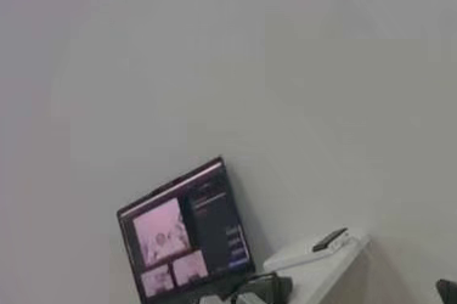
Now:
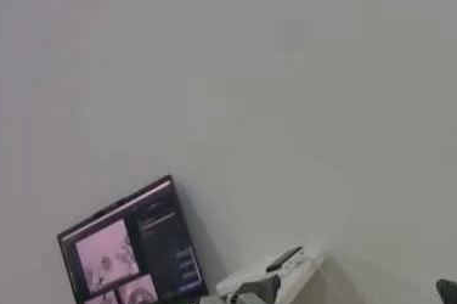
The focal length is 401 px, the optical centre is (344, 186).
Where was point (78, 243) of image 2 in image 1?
[135, 219]
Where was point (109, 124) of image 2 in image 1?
[165, 108]
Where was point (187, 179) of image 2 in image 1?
[238, 159]
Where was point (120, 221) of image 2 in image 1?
[174, 200]
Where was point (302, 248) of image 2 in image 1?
[346, 230]
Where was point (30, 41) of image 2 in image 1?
[95, 30]
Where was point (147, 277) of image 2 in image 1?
[198, 253]
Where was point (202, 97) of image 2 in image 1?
[253, 82]
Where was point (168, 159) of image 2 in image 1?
[219, 142]
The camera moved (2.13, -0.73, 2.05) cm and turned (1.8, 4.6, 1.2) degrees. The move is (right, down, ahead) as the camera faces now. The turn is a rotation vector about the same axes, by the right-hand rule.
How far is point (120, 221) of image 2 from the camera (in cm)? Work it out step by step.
Match in image 1: (174, 200)
Lens distortion: small
Without the rotation = (174, 200) rotated by (-1.8, -4.6, -1.2) degrees = (135, 217)
Shift in x = 135 - 120 = 15 px
Pixels from centre = 135 - 344 = -209 px
Depth = (focal length * move right - pixels from centre * move ahead) / shift = (401 * 2.13 - (-209) * 2.05) / 15 = (854.13 - (-428.45)) / 15 = 1282.58 / 15 = 85.5 cm
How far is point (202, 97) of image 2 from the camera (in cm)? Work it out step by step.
Match in image 1: (253, 82)
Lens distortion: small
Without the rotation = (253, 82) rotated by (-1.8, -4.6, -1.2) degrees = (217, 96)
Shift in x = 217 - 202 = 15 px
Pixels from centre = 217 - 344 = -127 px
Depth = (focal length * move right - pixels from centre * move ahead) / shift = (401 * 2.13 - (-127) * 2.05) / 15 = (854.13 - (-260.35)) / 15 = 1114.48 / 15 = 74.3 cm
